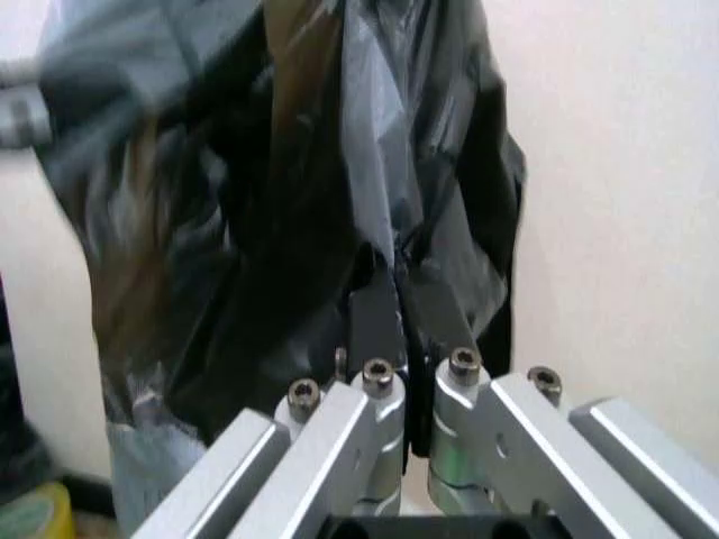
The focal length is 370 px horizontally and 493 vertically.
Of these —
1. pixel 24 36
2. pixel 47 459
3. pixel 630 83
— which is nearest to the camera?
pixel 630 83

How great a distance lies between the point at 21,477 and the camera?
62.9cm

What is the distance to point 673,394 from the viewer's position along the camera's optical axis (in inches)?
15.04

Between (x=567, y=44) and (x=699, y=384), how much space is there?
0.295m

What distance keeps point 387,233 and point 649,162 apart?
360 millimetres

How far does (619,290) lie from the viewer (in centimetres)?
37.8

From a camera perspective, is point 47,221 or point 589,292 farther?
point 47,221

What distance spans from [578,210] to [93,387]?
72.7 cm

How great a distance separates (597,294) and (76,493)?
859 millimetres

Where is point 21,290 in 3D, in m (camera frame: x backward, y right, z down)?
(-0.615, -0.564, 0.023)

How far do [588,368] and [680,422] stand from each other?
0.099 metres

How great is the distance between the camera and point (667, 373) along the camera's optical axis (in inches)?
14.96

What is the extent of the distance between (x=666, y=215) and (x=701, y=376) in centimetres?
13.3

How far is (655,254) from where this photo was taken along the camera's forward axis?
0.365 m

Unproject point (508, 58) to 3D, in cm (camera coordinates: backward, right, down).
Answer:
(-36.9, 15.5, -16.2)

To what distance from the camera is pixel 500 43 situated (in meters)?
0.369

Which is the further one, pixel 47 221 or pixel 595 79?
pixel 47 221

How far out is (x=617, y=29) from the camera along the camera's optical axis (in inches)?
13.50

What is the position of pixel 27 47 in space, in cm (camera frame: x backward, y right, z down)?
(-51.1, -46.0, -23.6)

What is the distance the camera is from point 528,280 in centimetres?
39.9

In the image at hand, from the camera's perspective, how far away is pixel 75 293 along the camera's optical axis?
573 millimetres

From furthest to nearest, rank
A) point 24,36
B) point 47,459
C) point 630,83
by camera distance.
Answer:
point 47,459
point 24,36
point 630,83

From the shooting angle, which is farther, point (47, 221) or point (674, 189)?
point (47, 221)
